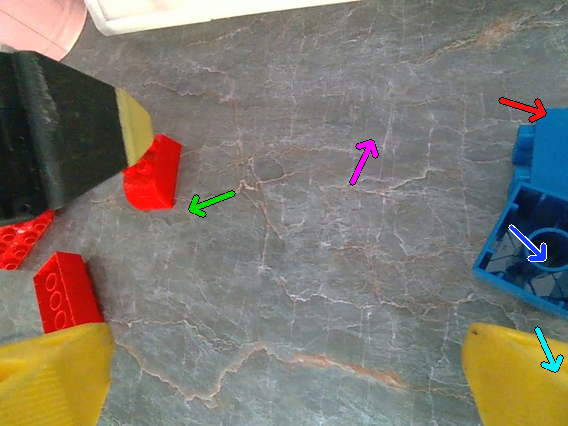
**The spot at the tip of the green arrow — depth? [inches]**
9.0

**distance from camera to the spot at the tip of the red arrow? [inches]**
4.7

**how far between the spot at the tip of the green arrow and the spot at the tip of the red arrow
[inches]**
7.5

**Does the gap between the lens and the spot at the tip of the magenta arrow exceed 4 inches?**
yep

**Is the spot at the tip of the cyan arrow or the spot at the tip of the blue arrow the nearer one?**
spot at the tip of the cyan arrow

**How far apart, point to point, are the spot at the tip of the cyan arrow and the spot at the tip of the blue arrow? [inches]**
2.1

